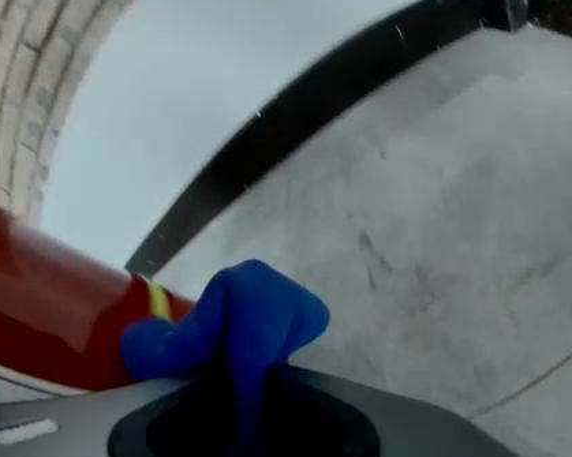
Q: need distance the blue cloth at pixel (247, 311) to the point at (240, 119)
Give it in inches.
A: approx. 11.9 inches
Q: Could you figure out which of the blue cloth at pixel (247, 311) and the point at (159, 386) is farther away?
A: the blue cloth at pixel (247, 311)
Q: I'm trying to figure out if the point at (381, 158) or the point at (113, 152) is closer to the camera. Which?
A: the point at (381, 158)
